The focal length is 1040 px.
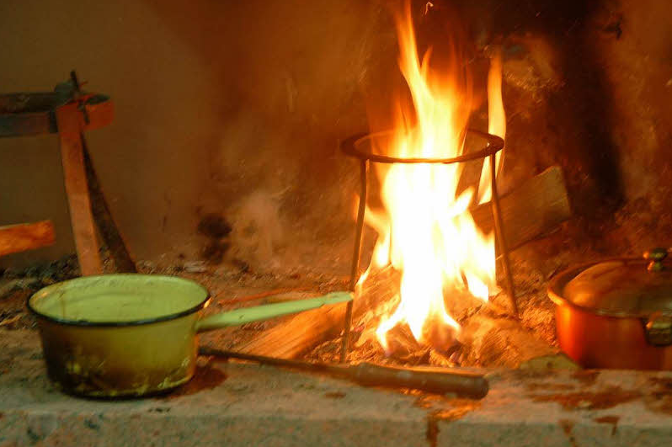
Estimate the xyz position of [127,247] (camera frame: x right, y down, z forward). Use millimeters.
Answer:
(-616, 70, 3090)

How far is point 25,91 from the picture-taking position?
317 centimetres

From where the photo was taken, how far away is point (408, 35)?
310 cm

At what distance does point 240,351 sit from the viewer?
2.30 meters

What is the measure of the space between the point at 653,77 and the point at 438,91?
0.64 m

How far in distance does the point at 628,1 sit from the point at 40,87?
178 centimetres

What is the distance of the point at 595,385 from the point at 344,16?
151cm

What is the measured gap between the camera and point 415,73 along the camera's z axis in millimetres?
3060

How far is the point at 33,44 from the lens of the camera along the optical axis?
316 cm

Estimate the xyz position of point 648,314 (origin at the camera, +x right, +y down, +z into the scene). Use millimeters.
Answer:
(689, 201, 2263)

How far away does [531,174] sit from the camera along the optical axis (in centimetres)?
319

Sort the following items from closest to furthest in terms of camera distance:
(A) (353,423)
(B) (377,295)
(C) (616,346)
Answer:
(A) (353,423), (C) (616,346), (B) (377,295)

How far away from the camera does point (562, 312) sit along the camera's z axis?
2.45 m

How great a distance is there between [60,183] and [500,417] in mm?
1846

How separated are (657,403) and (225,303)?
4.42 ft

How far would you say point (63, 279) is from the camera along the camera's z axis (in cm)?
316

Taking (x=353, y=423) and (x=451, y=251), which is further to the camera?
(x=451, y=251)

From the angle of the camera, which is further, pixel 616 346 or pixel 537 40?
pixel 537 40

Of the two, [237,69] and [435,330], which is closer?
[435,330]

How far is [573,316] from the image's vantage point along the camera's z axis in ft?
7.87

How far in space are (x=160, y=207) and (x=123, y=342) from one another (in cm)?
136

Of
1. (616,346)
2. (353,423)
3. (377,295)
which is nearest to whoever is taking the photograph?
(353,423)

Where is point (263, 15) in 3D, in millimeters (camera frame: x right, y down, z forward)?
(-219, -627, 3143)
